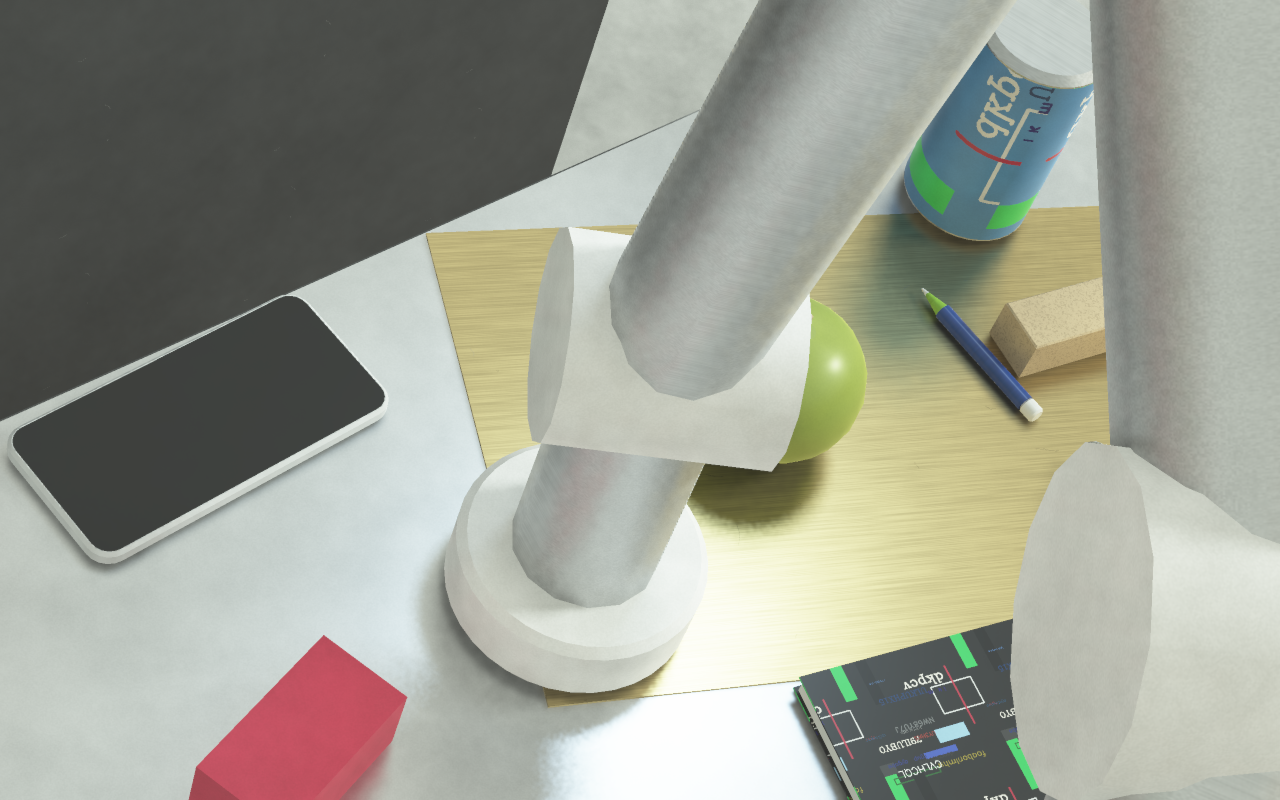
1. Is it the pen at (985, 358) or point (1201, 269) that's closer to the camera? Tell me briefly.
Point (1201, 269) is the nearer one.
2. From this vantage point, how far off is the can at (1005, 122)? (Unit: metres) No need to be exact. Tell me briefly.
That's 1.2 m.
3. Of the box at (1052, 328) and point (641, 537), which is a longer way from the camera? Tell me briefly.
The box at (1052, 328) is deeper.
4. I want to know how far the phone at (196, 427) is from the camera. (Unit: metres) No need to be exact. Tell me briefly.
Estimated at 1.1 m.
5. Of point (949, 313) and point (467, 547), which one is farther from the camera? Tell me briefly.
Point (949, 313), it's more distant.
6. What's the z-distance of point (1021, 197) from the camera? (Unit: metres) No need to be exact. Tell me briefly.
1.3 m.
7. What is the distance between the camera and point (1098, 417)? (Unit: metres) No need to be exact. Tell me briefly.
Looks like 1.3 m.
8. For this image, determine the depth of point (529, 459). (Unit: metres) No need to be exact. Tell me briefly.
The depth is 1.1 m.
